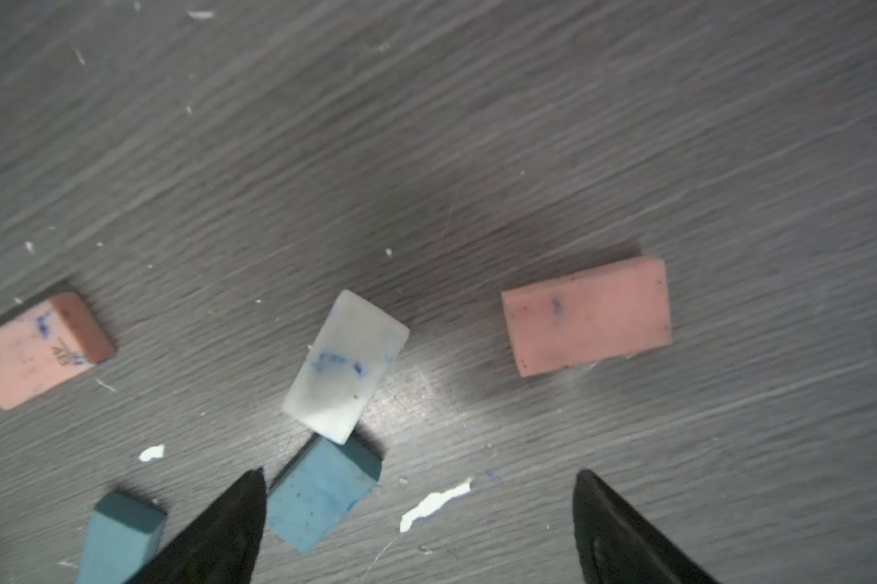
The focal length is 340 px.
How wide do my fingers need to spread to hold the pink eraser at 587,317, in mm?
26 millimetres.
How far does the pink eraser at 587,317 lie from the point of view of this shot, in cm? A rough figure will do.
10 centimetres.
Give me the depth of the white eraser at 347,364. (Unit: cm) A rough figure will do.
11 centimetres.
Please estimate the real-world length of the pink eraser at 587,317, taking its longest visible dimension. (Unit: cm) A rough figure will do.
5 centimetres.
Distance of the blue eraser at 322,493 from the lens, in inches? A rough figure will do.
5 inches.
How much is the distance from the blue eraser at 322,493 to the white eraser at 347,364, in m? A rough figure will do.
0.05 metres.
